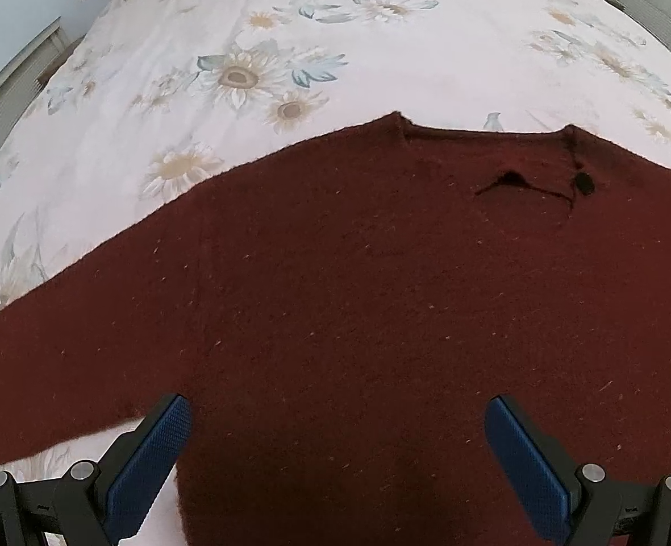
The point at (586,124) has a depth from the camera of 11.3 inches.
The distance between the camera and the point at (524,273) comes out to 8.1 inches.
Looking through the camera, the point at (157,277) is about 8.9 inches away.
